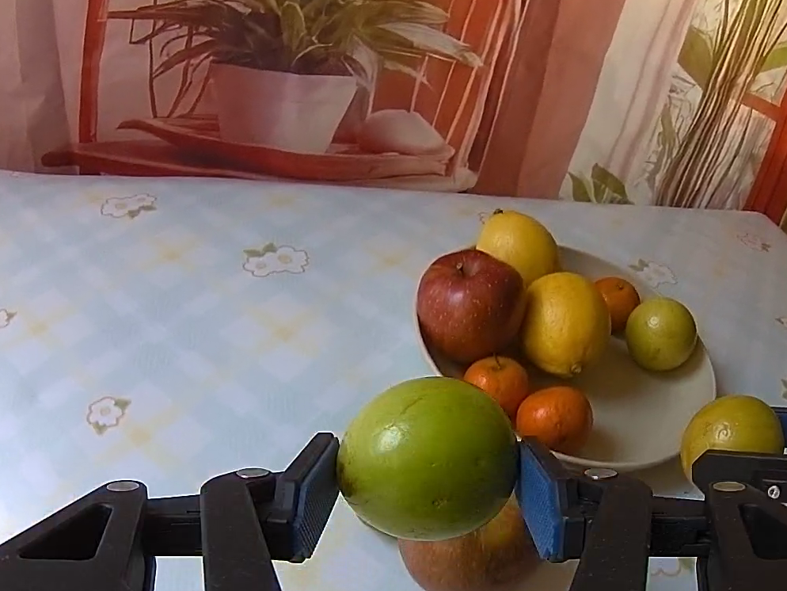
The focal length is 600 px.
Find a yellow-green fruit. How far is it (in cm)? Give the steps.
Pixel: (564, 333)
Endpoints: (524, 317), (610, 332)
Apparent size = √((610 - 524)² + (332 - 317)²) = 87 px
Physical size ≈ 5.0 cm
Distance = focal length × physical size / apparent size = 600 × 5.0 / 87 = 34.5 cm
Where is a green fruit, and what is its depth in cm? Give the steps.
Pixel: (428, 455)
Endpoints: (337, 458), (517, 458)
Apparent size = 517 - 337 = 180 px
Physical size ≈ 4.4 cm
Distance = focal length × physical size / apparent size = 600 × 4.4 / 180 = 14.7 cm
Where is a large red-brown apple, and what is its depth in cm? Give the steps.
Pixel: (473, 295)
Endpoints: (421, 280), (517, 331)
Apparent size = √((517 - 421)² + (331 - 280)²) = 109 px
Physical size ≈ 5.9 cm
Distance = focal length × physical size / apparent size = 600 × 5.9 / 109 = 32.5 cm
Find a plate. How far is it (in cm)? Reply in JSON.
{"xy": [644, 413], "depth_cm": 34.2}
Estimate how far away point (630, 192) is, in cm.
70.0
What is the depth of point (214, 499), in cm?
9.1
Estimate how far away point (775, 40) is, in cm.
57.3
